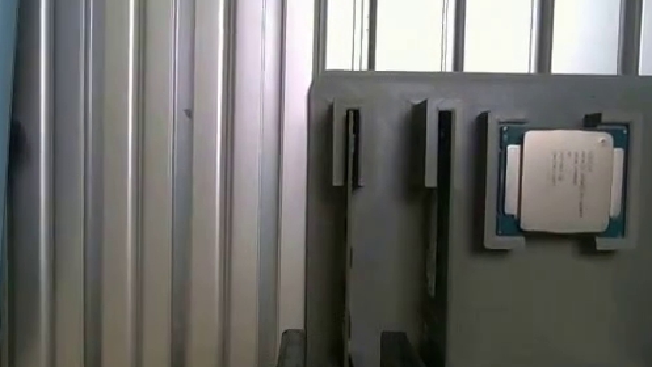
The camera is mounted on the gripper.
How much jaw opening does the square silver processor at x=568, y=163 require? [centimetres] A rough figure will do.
The square silver processor at x=568, y=163: about 4 centimetres.
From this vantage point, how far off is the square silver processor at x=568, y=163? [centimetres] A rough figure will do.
It's 21 centimetres away.
